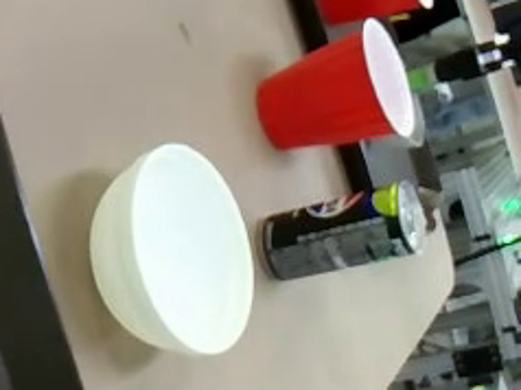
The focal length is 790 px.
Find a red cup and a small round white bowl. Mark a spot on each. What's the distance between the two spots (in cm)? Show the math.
Red cup: pixel (342, 95), depth ≈ 56.0 cm
Small round white bowl: pixel (171, 248), depth ≈ 42.4 cm
Difference across the image ≈ 15.4 cm
Depth difference = 56.0 − 42.4 = 13.6 cm
Straight-line distance = √(difference across the image² + depth difference²) = √(15.4² + 13.6²) = 20.5 cm
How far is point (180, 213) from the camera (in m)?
0.43
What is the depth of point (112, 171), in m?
0.46
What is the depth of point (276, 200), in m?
0.61
